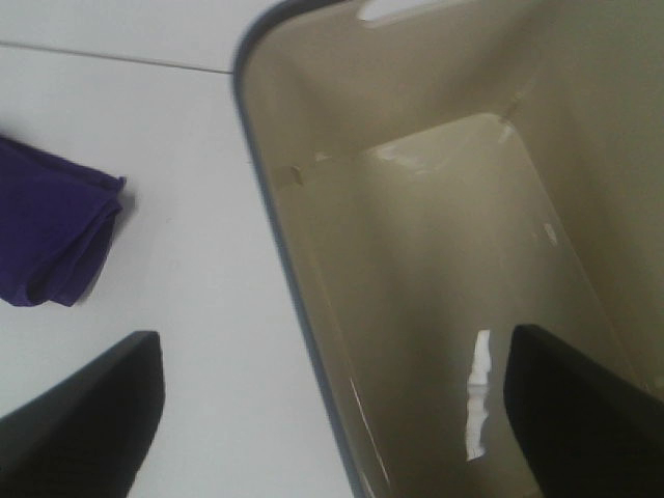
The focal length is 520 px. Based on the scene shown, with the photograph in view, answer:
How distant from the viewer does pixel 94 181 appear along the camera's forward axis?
0.435 metres

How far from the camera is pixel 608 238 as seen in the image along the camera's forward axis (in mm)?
382

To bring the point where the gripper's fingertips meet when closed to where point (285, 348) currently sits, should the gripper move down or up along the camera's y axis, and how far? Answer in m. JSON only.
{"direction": "down", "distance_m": 0.061}

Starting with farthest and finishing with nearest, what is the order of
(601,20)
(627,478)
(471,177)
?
(471,177) → (601,20) → (627,478)

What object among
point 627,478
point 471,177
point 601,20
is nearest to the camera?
point 627,478

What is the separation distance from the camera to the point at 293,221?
42.6 cm

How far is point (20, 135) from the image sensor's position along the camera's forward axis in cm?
44.3

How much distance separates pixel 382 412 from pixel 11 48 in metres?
0.440

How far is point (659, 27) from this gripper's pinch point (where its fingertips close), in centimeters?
29.3

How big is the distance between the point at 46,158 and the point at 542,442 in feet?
1.474

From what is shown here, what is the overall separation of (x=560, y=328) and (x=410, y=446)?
14.8 cm

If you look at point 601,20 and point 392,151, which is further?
point 392,151

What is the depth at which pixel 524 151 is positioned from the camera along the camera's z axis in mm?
435

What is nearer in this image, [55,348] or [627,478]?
[627,478]

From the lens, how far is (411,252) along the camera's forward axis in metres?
0.421

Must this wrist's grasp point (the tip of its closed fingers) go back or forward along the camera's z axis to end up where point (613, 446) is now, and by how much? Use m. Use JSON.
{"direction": "back", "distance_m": 0.040}

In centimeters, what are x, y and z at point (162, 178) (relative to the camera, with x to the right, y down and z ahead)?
(-14.2, -4.4, 43.4)

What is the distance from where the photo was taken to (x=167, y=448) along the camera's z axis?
0.397 metres

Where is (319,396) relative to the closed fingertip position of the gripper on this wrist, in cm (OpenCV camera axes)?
(-1.0, 9.6, 28.1)

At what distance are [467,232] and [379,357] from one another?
0.123m

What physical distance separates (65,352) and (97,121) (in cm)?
19.1

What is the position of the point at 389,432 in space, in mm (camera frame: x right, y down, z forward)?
(43, 153, 396)

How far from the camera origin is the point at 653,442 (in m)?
0.072

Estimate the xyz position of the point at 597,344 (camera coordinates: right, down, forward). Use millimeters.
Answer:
(205, 88, 405)

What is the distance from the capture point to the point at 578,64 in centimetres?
35.6
